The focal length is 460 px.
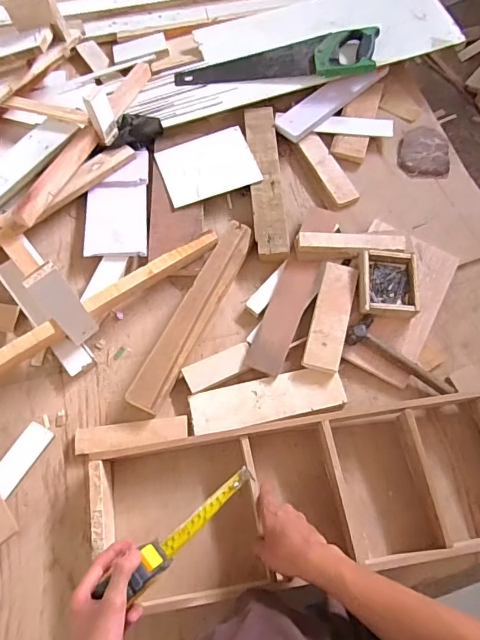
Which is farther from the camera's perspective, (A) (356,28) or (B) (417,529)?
(A) (356,28)

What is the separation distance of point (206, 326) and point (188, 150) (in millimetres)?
384

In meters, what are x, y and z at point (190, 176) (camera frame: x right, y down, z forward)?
(-0.098, -0.280, 0.893)

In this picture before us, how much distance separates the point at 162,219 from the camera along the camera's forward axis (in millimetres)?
871

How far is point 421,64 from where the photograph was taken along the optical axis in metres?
2.003

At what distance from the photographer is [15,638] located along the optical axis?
60.7 cm

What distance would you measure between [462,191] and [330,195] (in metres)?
0.267

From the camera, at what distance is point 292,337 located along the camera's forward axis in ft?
2.518

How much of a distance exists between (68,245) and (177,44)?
1.761 feet

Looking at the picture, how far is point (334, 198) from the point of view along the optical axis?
2.893ft

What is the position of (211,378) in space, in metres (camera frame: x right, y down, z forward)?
(-0.046, 0.093, 0.737)

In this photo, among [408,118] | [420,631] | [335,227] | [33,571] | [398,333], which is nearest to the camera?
[420,631]

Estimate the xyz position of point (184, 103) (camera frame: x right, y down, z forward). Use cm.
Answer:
(-11.6, -45.4, 96.1)

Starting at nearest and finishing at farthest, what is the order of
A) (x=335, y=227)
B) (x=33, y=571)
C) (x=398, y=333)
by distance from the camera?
(x=33, y=571) < (x=398, y=333) < (x=335, y=227)

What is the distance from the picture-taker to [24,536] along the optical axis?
660 millimetres

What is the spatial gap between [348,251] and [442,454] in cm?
36.4

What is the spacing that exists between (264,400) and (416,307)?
0.292 meters

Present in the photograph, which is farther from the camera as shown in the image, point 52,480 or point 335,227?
point 335,227

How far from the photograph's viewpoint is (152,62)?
100.6 cm

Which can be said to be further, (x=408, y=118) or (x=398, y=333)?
(x=408, y=118)

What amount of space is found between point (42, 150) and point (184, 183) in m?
0.282

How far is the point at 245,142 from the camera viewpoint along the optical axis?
91.8 cm

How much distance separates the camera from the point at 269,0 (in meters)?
1.080
